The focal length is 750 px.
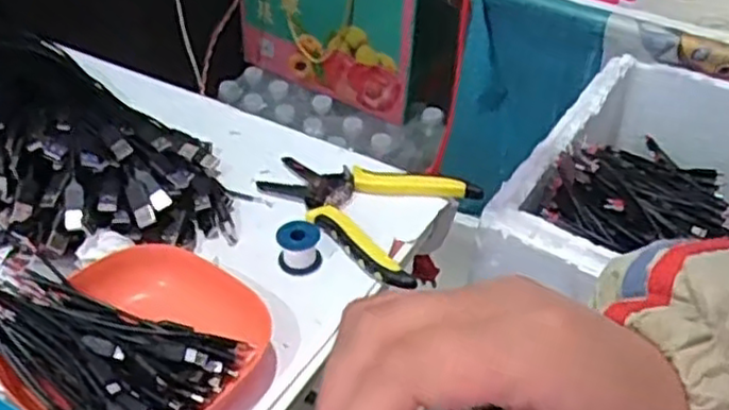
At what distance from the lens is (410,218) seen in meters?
0.570

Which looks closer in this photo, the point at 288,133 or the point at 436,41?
the point at 288,133

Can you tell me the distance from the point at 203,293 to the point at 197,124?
22.0 cm

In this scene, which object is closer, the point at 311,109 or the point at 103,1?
the point at 103,1

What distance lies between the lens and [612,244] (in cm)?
61.5

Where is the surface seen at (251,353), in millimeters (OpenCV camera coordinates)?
(-69, 91, 462)

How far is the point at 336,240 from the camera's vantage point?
544 millimetres

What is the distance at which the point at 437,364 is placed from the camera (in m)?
0.203

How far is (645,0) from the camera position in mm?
827

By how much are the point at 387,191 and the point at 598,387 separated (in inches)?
14.94

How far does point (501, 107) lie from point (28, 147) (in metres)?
0.577

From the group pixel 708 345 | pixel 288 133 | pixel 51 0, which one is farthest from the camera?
pixel 51 0

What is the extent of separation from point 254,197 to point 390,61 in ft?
1.888

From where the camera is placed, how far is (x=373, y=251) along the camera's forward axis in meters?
0.527

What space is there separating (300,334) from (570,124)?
349mm

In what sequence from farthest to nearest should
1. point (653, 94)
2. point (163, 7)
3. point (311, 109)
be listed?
point (311, 109), point (163, 7), point (653, 94)

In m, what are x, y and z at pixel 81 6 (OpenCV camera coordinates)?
(-0.355, -0.248, 0.945)

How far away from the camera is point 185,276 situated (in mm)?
485

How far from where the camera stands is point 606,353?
0.227 metres

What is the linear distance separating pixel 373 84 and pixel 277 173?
564 millimetres

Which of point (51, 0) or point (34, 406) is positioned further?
point (51, 0)

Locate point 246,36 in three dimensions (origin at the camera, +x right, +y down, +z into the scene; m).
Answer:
(-0.201, -0.285, 1.277)

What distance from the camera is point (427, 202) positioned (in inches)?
22.85
